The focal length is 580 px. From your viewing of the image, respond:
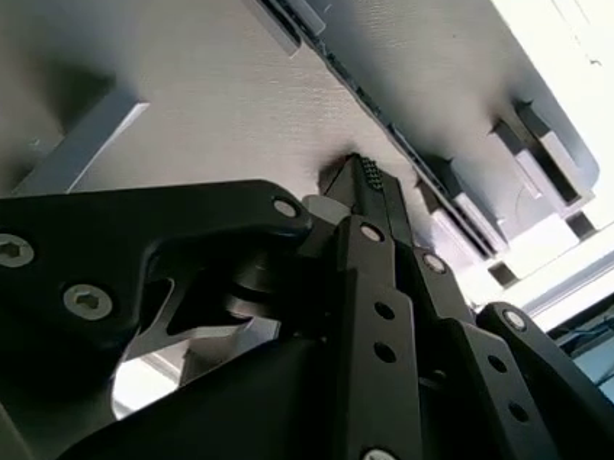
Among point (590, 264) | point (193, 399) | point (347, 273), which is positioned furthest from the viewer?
point (590, 264)

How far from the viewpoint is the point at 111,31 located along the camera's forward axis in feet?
0.649

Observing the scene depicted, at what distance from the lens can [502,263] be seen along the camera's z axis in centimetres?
25.8

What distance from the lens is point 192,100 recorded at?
8.29 inches

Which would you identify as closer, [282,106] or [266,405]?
[266,405]

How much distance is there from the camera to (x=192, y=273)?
0.341ft

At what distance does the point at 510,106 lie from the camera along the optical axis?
211 mm

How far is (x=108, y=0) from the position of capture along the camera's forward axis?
19.3 centimetres

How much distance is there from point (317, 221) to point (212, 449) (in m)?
0.072

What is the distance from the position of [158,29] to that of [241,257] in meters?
0.120

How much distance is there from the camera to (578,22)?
20.0 centimetres

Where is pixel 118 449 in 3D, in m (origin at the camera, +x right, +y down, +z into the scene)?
(-0.020, 0.024, 0.062)

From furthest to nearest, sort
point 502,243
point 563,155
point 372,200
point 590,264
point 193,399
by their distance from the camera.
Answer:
point 590,264 > point 502,243 > point 563,155 > point 372,200 > point 193,399

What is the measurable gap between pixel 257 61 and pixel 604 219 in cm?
16.1

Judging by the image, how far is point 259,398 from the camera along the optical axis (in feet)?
0.252

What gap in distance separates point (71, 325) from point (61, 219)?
0.071ft

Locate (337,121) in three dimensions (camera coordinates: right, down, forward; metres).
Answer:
(0.011, -0.040, 0.214)

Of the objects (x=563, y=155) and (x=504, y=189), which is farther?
(x=504, y=189)

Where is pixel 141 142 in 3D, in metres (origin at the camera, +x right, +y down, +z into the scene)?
(-0.062, -0.033, 0.219)

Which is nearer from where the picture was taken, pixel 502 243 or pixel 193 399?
pixel 193 399

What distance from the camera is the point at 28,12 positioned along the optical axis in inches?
7.68

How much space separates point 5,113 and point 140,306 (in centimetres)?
16.8

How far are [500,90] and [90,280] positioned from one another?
173mm
